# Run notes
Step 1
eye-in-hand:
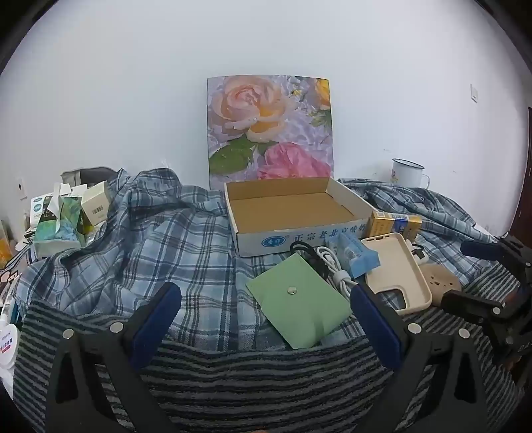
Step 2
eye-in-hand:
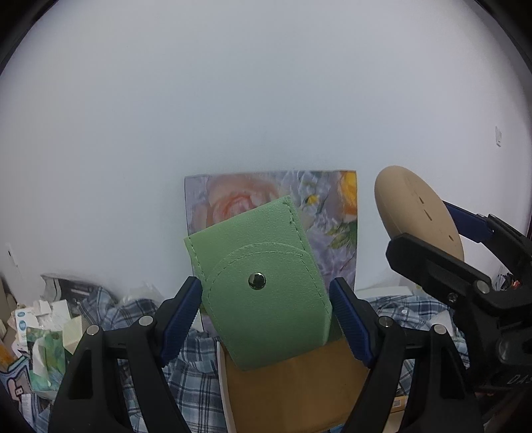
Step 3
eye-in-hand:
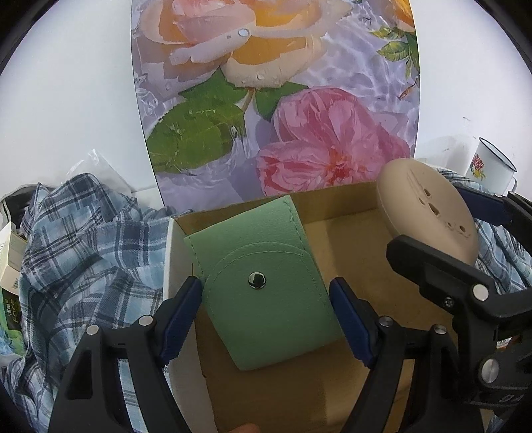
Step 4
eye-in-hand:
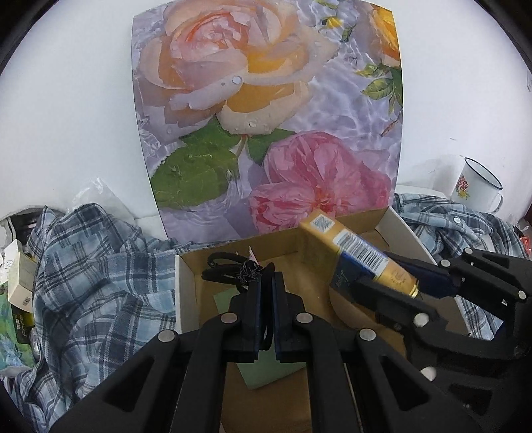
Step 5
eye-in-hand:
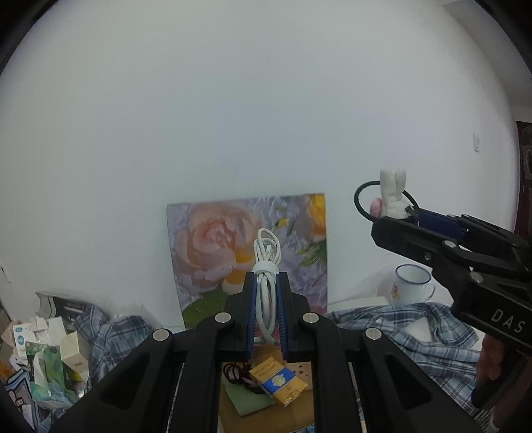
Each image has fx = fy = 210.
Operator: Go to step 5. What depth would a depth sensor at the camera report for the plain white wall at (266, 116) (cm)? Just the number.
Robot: 35.1
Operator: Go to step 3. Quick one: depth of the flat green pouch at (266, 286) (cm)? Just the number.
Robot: 10.8
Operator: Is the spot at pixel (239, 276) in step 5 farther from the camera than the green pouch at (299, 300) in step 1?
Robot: Yes.
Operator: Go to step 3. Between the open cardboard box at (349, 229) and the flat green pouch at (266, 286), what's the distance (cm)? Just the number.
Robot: 11.2
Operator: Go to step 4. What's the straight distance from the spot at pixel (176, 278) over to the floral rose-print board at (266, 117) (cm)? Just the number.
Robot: 16.8
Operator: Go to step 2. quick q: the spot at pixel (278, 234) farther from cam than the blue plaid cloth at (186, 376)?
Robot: No.
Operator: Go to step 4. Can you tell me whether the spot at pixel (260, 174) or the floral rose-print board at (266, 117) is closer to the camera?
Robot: floral rose-print board at (266, 117)
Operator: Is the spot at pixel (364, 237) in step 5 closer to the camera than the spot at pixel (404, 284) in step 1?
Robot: No.
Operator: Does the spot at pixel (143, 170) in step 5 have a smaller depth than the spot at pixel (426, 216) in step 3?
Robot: No.
